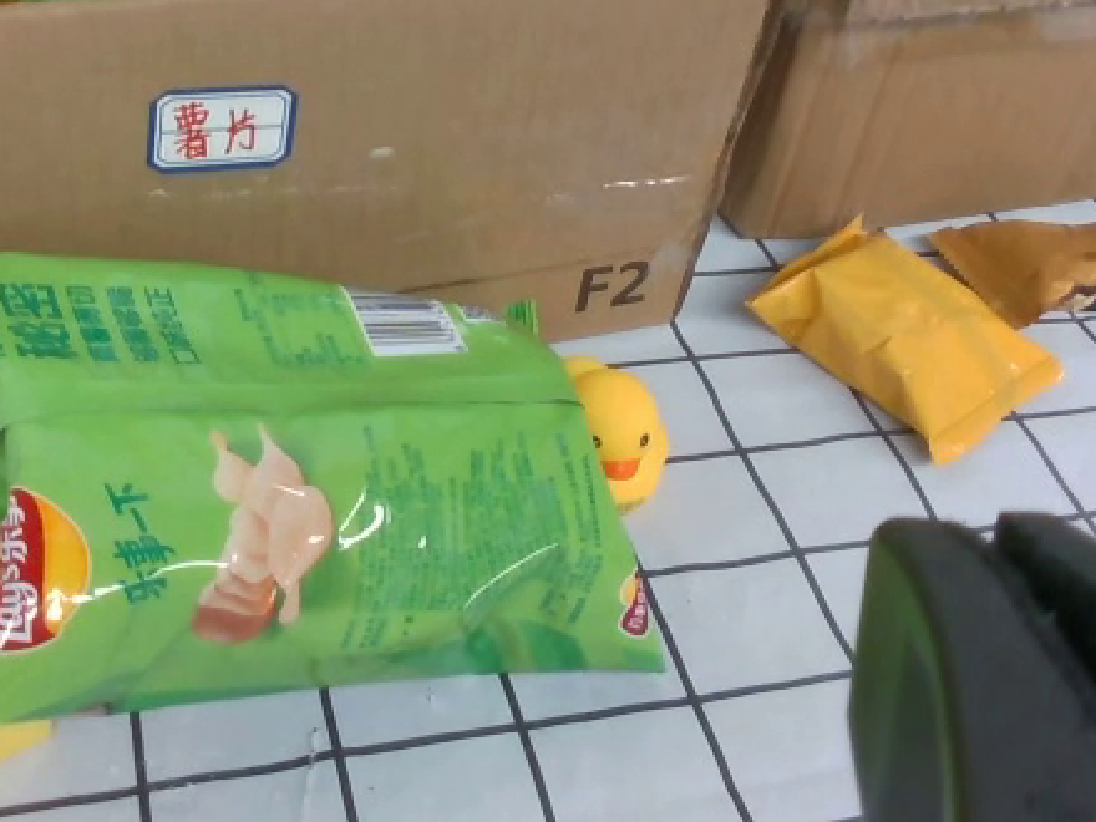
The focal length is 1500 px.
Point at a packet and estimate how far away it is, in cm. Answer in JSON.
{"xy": [227, 481], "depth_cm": 34.2}
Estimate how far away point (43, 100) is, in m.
0.369
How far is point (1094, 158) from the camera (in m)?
0.587
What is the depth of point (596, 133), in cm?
43.9
